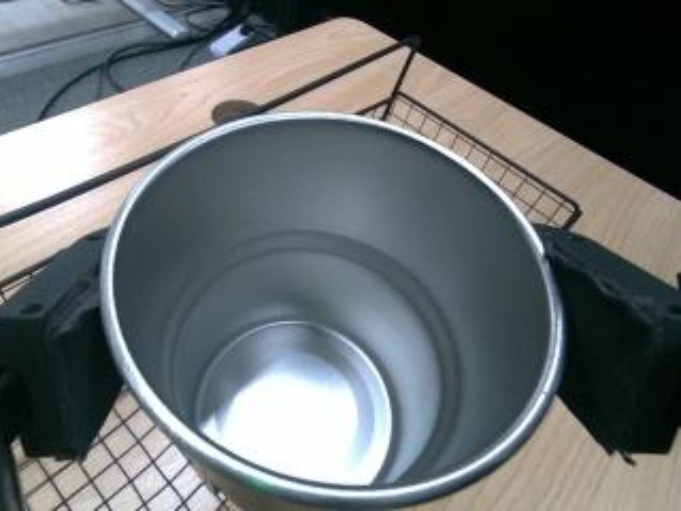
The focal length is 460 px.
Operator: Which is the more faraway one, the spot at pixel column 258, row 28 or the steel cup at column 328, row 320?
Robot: My answer is the spot at pixel column 258, row 28.
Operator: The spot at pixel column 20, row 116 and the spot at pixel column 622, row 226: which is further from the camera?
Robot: The more distant is the spot at pixel column 20, row 116.
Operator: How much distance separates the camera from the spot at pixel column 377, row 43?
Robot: 53.5 cm.
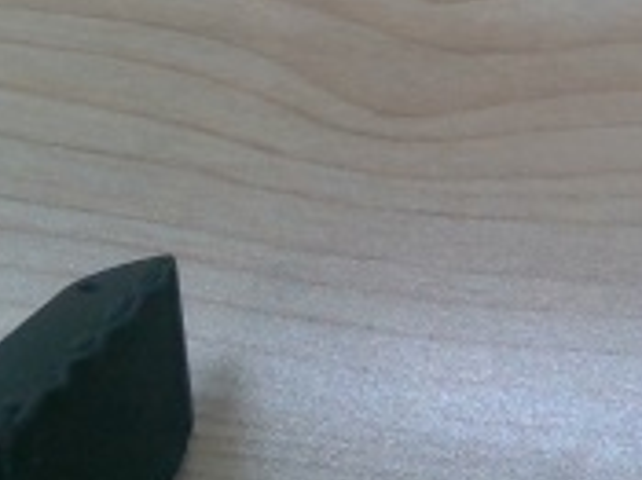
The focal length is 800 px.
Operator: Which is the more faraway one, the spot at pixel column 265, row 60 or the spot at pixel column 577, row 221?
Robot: My answer is the spot at pixel column 265, row 60.
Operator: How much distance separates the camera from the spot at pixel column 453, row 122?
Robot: 12.4 cm.
